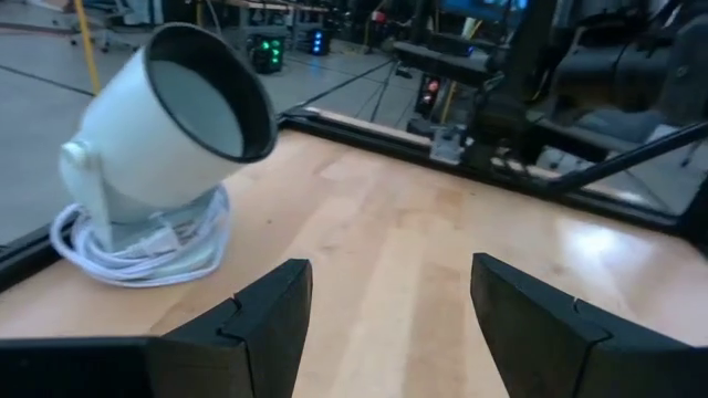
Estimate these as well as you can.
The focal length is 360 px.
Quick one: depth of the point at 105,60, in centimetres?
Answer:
337.9cm.
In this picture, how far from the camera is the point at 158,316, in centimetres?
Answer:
27.0cm, roughly.
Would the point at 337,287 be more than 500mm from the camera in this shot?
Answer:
No
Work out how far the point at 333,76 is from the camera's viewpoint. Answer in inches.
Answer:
About 188.0in from the camera.
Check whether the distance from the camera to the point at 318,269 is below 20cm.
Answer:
No
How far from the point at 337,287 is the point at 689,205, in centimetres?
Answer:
About 61.4cm apart.
